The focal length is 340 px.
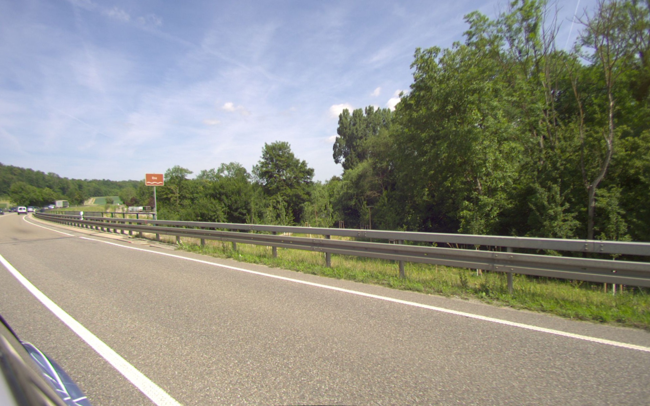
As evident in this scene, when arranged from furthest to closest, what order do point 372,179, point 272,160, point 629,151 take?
1. point 272,160
2. point 372,179
3. point 629,151

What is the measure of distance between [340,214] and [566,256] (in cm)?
4931

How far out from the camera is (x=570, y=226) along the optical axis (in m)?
19.9

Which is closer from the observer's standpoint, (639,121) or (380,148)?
(639,121)

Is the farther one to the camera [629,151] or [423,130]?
[423,130]

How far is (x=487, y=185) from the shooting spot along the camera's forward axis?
3258 centimetres

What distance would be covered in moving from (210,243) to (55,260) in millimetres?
5043

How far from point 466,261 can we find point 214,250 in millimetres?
29181

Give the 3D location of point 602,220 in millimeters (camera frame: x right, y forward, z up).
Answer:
(15999, 19157, -1044)

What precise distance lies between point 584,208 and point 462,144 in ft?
25.3

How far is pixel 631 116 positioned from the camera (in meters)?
26.5

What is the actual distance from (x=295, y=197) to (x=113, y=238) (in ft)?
152

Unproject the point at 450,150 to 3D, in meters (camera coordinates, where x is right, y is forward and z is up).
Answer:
(8.58, 22.26, 3.27)

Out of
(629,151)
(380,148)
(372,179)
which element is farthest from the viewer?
(372,179)

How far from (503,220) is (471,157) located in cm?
580

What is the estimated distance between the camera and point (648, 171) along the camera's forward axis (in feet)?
58.9

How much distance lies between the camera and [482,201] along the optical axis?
32.7 m

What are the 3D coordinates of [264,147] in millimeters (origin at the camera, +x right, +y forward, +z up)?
(-10610, 65169, 10196)

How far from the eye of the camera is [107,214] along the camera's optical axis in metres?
23.1

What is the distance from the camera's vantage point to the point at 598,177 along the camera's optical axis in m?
19.3

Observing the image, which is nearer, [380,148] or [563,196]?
[563,196]

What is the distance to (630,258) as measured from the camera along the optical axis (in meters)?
4.36

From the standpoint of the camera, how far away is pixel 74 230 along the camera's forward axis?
2363 cm
